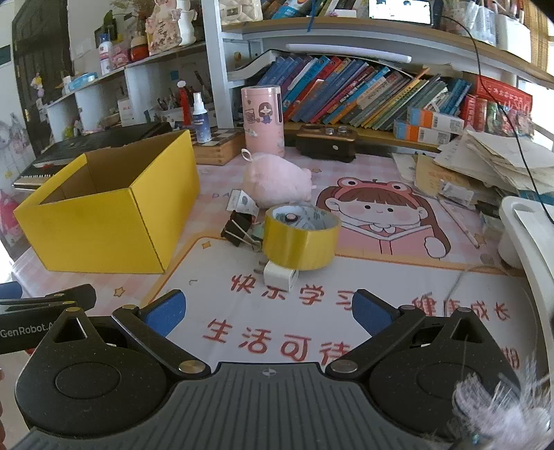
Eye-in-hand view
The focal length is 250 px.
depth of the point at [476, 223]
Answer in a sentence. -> The point at [476, 223] lies at roughly 32.0 centimeters from the camera.
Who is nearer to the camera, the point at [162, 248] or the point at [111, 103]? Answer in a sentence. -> In the depth comparison of the point at [162, 248] and the point at [111, 103], the closer one is the point at [162, 248].
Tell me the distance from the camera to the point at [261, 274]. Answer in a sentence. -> The estimated depth of the point at [261, 274] from the camera is 28.6 centimeters.
